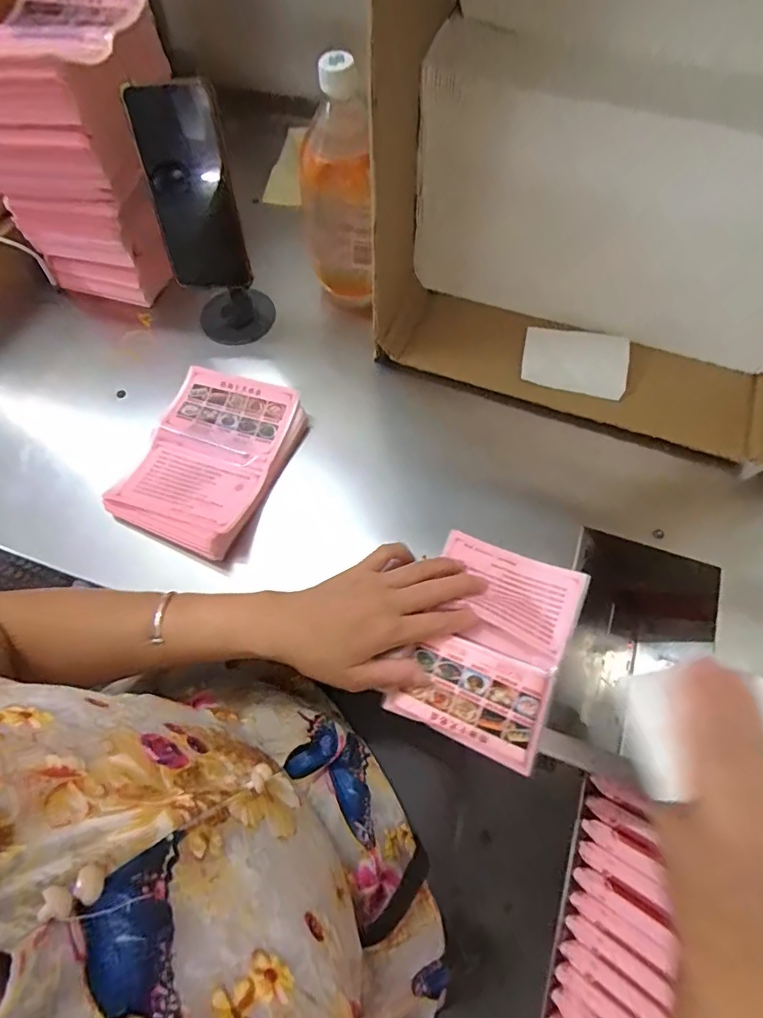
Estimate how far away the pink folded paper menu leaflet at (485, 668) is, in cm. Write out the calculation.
Edges: (519, 554), (456, 741)
Physical span ≈ 16.0 cm
Apparent span = √((519 - 456)² + (741 - 554)²) = 197 px
Focal length ≈ 490 px
Distance from the camera = focal length · physical span / apparent span = 490 · 16.0 / 197 = 39.8 cm
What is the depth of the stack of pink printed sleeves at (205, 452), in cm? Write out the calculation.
Edges: (262, 382), (156, 538)
Physical span ≈ 18.1 cm
Apparent span = √((262 - 156)² + (538 - 382)²) = 189 px
Distance from the camera = focal length · physical span / apparent span = 490 · 18.1 / 189 = 46.9 cm
